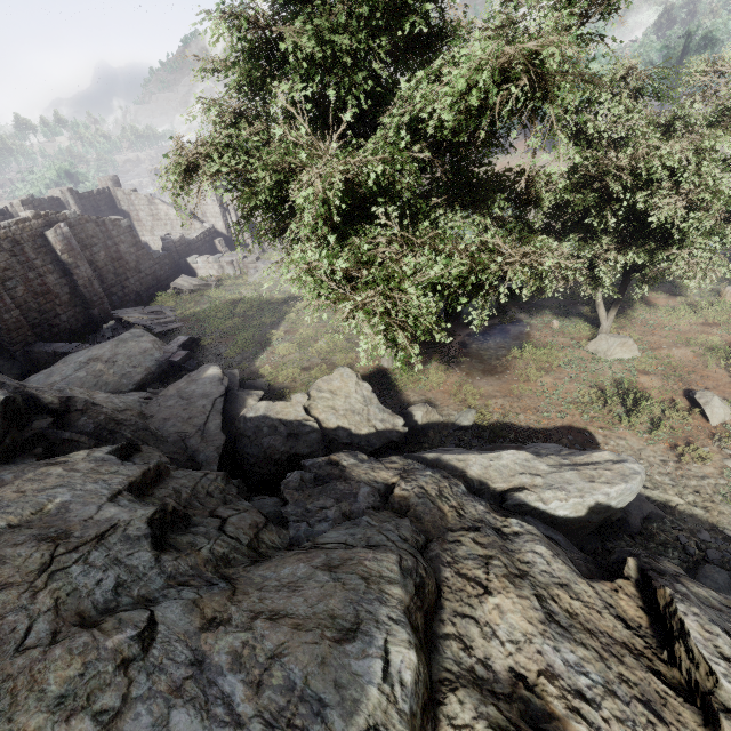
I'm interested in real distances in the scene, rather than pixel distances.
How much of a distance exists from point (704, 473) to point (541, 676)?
8.98 m

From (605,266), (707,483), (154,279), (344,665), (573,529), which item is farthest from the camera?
(154,279)

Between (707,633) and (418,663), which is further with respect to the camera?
(707,633)

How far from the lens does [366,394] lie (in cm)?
1107

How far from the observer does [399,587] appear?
11.6 ft

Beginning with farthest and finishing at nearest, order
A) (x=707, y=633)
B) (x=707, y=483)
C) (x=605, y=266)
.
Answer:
(x=605, y=266) > (x=707, y=483) > (x=707, y=633)

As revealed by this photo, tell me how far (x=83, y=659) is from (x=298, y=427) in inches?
309

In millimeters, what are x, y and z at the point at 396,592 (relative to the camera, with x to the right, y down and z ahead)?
(298, 2153, 3471)

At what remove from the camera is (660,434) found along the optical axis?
10.4m

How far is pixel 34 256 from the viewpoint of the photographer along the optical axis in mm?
21047

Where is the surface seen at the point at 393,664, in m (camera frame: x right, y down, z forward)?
(0.22, 2.34, 2.87)

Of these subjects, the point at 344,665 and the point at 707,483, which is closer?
the point at 344,665

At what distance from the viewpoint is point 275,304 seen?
23625mm

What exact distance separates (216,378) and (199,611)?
11.7 m

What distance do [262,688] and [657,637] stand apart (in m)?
4.36

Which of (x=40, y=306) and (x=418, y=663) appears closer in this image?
(x=418, y=663)

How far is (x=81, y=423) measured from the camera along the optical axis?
891 cm

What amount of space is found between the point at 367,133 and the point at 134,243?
23317mm

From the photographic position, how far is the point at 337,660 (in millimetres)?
2832

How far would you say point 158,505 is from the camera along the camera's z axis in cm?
460

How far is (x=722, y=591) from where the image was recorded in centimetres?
665

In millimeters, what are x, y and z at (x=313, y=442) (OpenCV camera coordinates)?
(-1470, 2180, 10336)

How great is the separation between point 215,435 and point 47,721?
8695 millimetres
